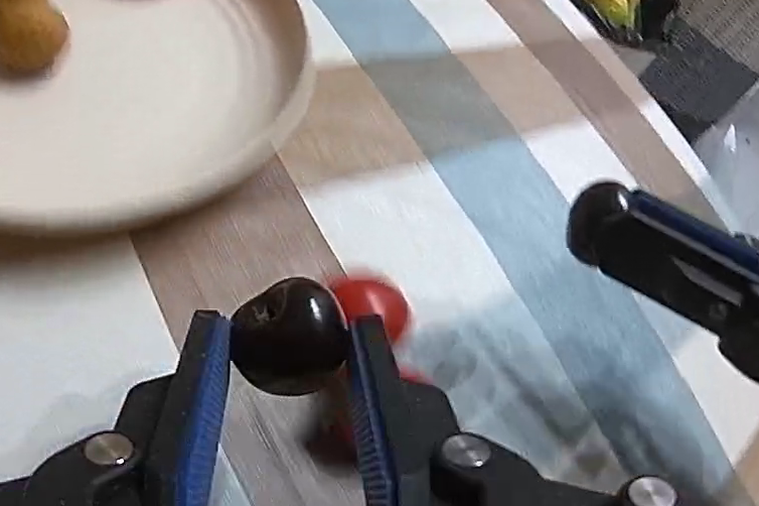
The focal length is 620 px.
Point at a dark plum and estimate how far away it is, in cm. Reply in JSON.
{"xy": [290, 351], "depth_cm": 12.5}
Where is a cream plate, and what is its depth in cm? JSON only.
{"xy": [144, 104], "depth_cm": 26.5}
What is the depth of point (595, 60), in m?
0.437
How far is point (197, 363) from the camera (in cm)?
10.1
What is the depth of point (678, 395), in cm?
25.7
